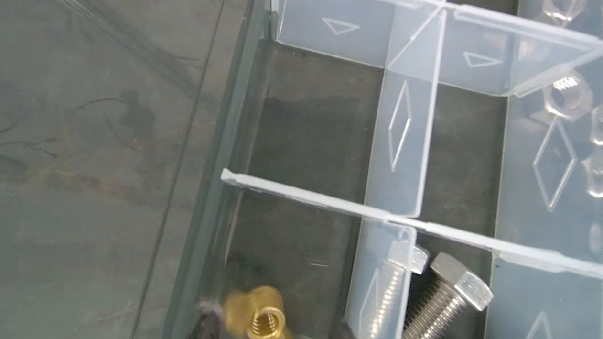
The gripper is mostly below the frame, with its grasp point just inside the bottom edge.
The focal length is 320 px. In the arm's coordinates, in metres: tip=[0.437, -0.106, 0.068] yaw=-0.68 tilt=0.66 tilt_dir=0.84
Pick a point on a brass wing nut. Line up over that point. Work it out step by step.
Brass wing nut: pixel (263, 324)
Going straight down, the gripper lands at: (267, 293)
Offset right in the picture ≈ -0.001 m
Offset up in the picture ≈ -0.013 m
Picture right, in the arm's axes = (cos(yaw), sin(yaw)) = (cos(-0.68), sin(-0.68)) = (0.778, -0.629)
Picture up, in the arm's axes = (-sin(yaw), cos(yaw)) = (0.629, 0.778)
Move = offset right * picture right + offset up * picture up = -0.001 * (0.778, -0.629) + (-0.013) * (0.629, 0.778) = (-0.009, -0.009) m
New position = tip + move = (0.437, -0.106) + (-0.009, -0.009) = (0.428, -0.115) m
Distance to move = sqrt((-0.009)^2 + (-0.009)^2) = 0.013 m
Lined up before the move (within 0.02 m)? 0.013 < 0.02, so yes
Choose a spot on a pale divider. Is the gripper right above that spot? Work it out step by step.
Pale divider: pixel (381, 300)
Going straight down, the gripper lands at: (267, 293)
Offset right in the picture ≈ 0.039 m
Offset up in the picture ≈ 0.003 m
Picture right, in the arm's axes = (cos(yaw), sin(yaw)) = (cos(-0.68), sin(-0.68)) = (0.778, -0.629)
Picture up, in the arm's axes = (-sin(yaw), cos(yaw)) = (0.629, 0.778)
Move = offset right * picture right + offset up * picture up = 0.039 * (0.778, -0.629) + 0.003 * (0.629, 0.778) = (0.032, -0.022) m
New position = tip + move = (0.437, -0.106) + (0.032, -0.022) = (0.469, -0.128) m
Distance to move = sqrt(0.032^2 + (-0.022)^2) = 0.039 m
Lined up (within 0.02 m)? 0.039 >= 0.02, so no
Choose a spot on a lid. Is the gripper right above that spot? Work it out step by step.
Lid: pixel (27, 114)
Going straight down, the gripper lands at: (267, 293)
Offset right in the picture ≈ -0.118 m
Offset up in the picture ≈ 0.077 m
Picture right, in the arm's axes = (cos(yaw), sin(yaw)) = (cos(-0.68), sin(-0.68)) = (0.778, -0.629)
Picture up, in the arm's axes = (-sin(yaw), cos(yaw)) = (0.629, 0.778)
Move = offset right * picture right + offset up * picture up = -0.118 * (0.778, -0.629) + 0.077 * (0.629, 0.778) = (-0.043, 0.134) m
New position = tip + move = (0.437, -0.106) + (-0.043, 0.134) = (0.394, 0.028) m
Distance to move = sqrt((-0.043)^2 + 0.134^2) = 0.141 m
Lined up (within 0.02 m)? 0.141 >= 0.02, so no
